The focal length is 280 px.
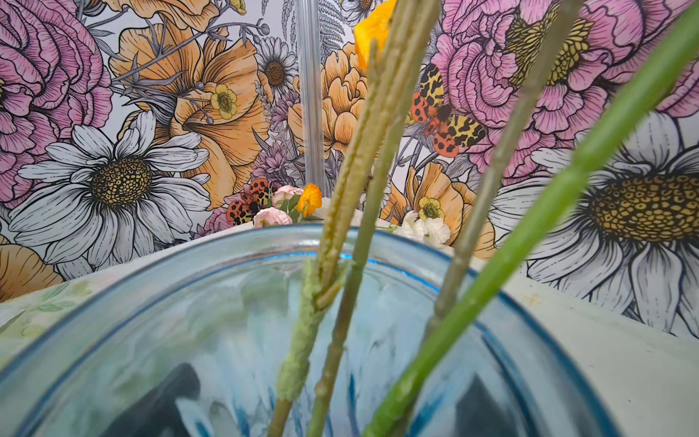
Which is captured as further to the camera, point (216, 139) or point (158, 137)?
point (216, 139)

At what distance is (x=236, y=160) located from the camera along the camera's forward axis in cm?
64.4

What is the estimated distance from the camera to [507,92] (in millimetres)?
434

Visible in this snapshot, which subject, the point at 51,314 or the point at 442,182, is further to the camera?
the point at 442,182

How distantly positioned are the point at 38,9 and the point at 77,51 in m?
0.057

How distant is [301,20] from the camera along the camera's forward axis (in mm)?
657

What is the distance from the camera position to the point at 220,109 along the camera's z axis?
0.590 metres

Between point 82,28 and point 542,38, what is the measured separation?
68.3 centimetres

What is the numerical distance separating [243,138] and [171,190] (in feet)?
0.636

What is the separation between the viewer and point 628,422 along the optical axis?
0.265m

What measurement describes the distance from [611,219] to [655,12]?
8.37 inches

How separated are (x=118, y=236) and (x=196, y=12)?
44.0 centimetres

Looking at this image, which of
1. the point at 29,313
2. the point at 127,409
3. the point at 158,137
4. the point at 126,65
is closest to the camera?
the point at 127,409

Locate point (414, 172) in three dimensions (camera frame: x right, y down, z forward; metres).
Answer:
(0.131, -0.087, 0.585)

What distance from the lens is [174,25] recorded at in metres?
0.495

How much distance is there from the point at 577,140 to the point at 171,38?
67.7cm

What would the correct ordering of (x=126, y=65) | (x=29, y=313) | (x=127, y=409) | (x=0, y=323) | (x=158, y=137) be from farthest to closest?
(x=158, y=137), (x=126, y=65), (x=29, y=313), (x=0, y=323), (x=127, y=409)

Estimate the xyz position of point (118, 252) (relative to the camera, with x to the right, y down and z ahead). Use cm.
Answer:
(-47.1, 6.4, 52.0)

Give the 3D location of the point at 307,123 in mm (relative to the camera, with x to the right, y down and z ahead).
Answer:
(-118, -239, 744)

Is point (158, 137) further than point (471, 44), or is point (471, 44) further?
point (158, 137)

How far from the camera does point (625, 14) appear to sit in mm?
339

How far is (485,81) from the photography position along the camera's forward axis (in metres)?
0.452

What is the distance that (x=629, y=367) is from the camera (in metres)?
0.317
